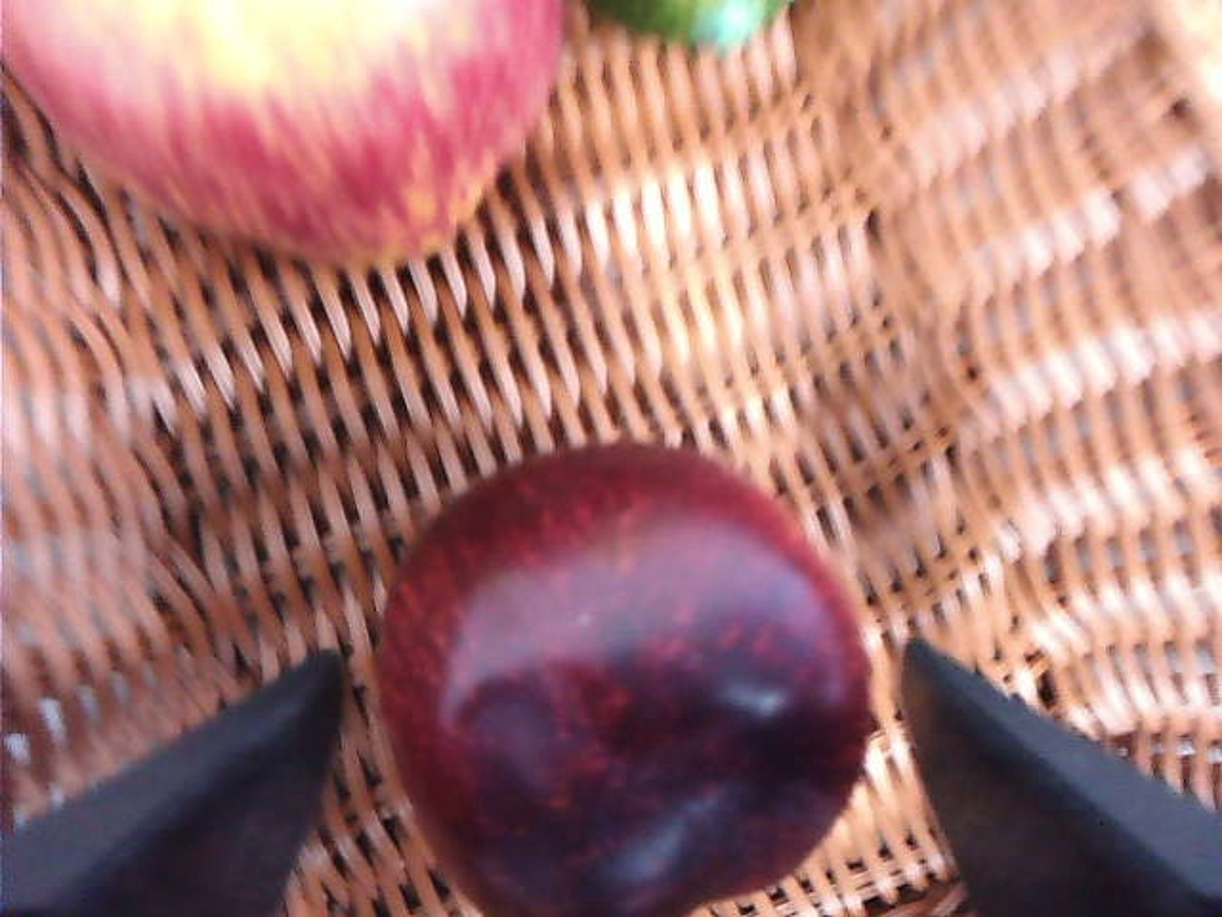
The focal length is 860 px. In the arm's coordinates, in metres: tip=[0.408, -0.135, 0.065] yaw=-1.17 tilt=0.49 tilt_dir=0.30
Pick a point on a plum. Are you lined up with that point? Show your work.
Plum: pixel (627, 679)
Going straight down, the gripper lands at: (632, 668)
Error right in the picture ~ -0.002 m
Error up in the picture ~ 0.002 m
Picture right, in the arm's axes = (cos(yaw), sin(yaw)) = (cos(-1.17), sin(-1.17)) = (0.390, -0.921)
Picture up, in the arm's axes = (-sin(yaw), cos(yaw)) = (0.921, 0.390)
Move = error right * picture right + error up * picture up = -0.002 * (0.390, -0.921) + 0.002 * (0.921, 0.390) = (0.001, 0.003) m
Goal = tip + move = (0.408, -0.135) + (0.001, 0.003) = (0.409, -0.132) m
Distance to move = sqrt(0.001**2 + 0.003**2) = 0.003 m
Lined up (within 0.02 m)? 0.003 < 0.02, so yes
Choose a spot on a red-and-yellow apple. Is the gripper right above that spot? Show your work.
Red-and-yellow apple: pixel (285, 115)
Going straight down, the gripper lands at: (632, 668)
Error right in the picture ~ -0.040 m
Error up in the picture ~ 0.062 m
Picture right, in the arm's axes = (cos(yaw), sin(yaw)) = (cos(-1.17), sin(-1.17)) = (0.390, -0.921)
Picture up, in the arm's axes = (-sin(yaw), cos(yaw)) = (0.921, 0.390)
Move = error right * picture right + error up * picture up = -0.040 * (0.390, -0.921) + 0.062 * (0.921, 0.390) = (0.042, 0.061) m
Goal = tip + move = (0.408, -0.135) + (0.042, 0.061) = (0.450, -0.074) m
Distance to move = sqrt(0.042**2 + 0.061**2) = 0.074 m
Lined up (within 0.02 m)? 0.074 >= 0.02, so no
